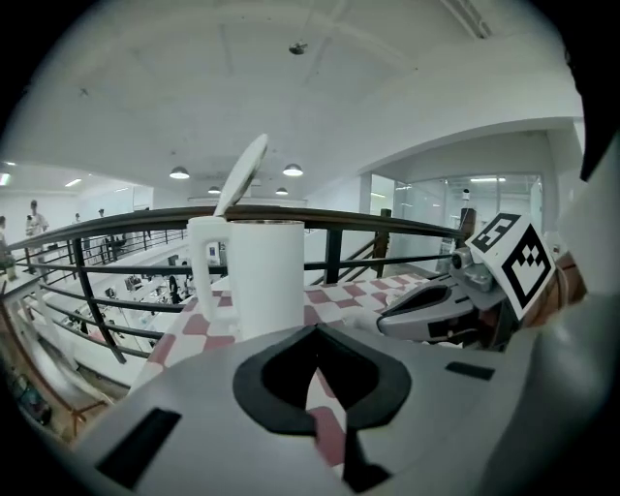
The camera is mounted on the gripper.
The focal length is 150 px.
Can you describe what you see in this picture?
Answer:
Beyond your gripper, a white mug with a raised lid stands on a red and white checkered surface, with another gripper bearing black and white markers to the right and a dark railing overlooking a bright indoor space with people in it.
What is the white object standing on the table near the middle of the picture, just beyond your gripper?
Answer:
A white mug with its lid open
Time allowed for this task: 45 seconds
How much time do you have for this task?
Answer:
I have 45 seconds for this task.
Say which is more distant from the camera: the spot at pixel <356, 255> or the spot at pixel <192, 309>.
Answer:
The spot at pixel <356, 255>
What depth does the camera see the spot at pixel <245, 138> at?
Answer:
3.35 metres
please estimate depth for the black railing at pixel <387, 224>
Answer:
0.67 metres
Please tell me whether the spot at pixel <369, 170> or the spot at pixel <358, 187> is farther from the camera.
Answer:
The spot at pixel <358, 187>
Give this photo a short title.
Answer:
Gripper facing a lidded mug
